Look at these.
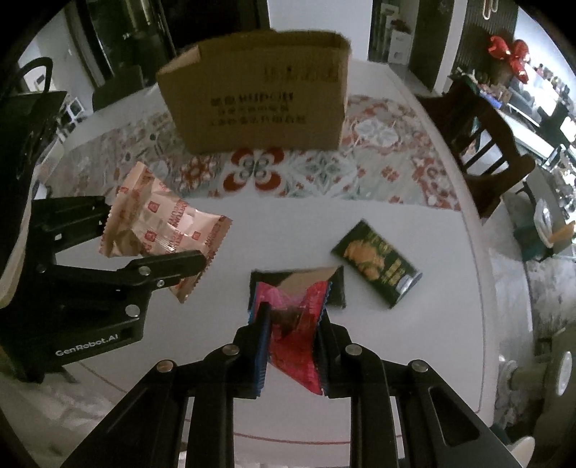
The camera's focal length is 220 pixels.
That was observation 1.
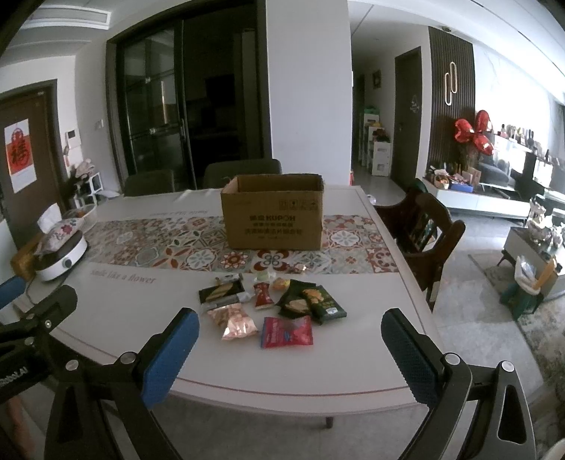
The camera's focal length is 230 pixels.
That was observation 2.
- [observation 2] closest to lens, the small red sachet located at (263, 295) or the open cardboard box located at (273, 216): The small red sachet.
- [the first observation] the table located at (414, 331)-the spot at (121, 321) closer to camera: The spot at (121, 321).
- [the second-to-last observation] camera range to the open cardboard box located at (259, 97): 8 in.
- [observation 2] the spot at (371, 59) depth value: 128 in.
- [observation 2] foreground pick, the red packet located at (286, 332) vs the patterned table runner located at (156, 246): The red packet.
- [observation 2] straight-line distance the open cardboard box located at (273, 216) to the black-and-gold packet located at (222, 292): 8 in.
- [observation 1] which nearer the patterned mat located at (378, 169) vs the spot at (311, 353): The spot at (311, 353).
